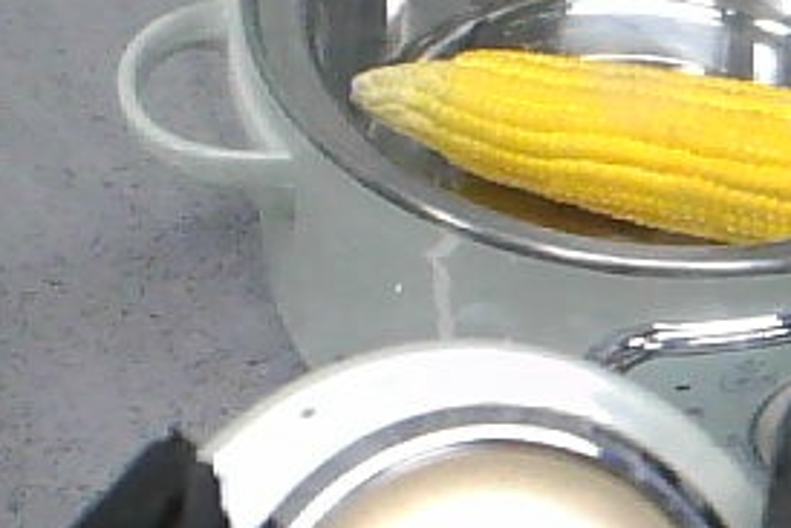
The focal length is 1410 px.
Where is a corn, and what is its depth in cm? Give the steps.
Location: (728, 160)
Edges: (630, 221), (654, 67)
Span in pixels = √((654 − 630)² + (221 − 67)²) = 156 px
True span ≈ 4.8 cm
Depth = focal length × true span ÷ span in pixels = 1410 × 4.8 ÷ 156 = 43.4 cm
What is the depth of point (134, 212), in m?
0.526
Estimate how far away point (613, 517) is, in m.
0.112
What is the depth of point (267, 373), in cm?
47.3
